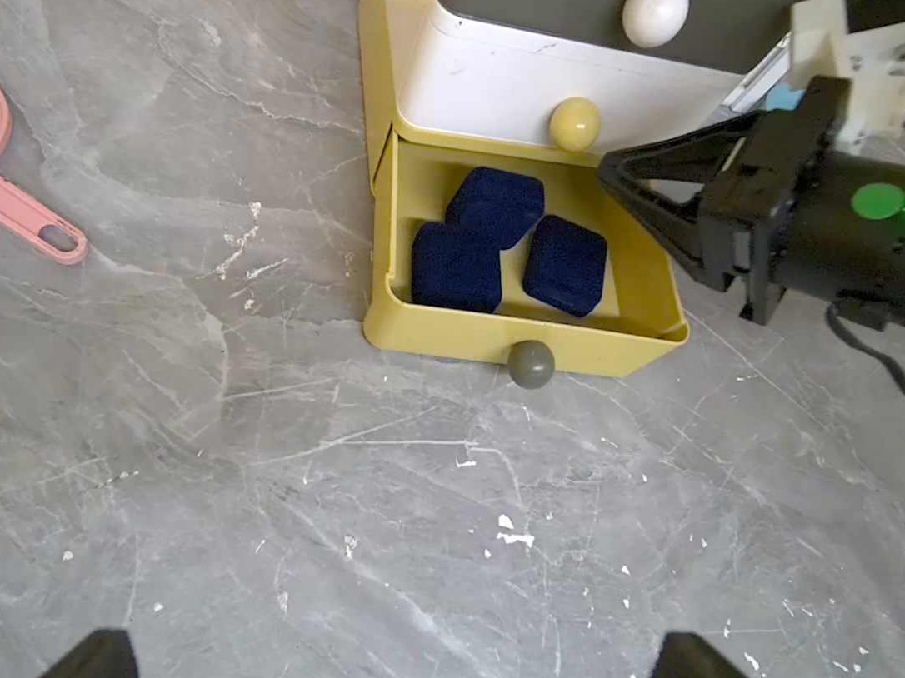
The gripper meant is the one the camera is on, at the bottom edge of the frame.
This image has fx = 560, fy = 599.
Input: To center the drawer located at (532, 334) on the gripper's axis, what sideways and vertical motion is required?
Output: You'd move 9.1 centimeters right and 6.1 centimeters down.
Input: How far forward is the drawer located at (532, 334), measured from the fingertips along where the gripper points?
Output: 24.8 centimeters from the fingertips.
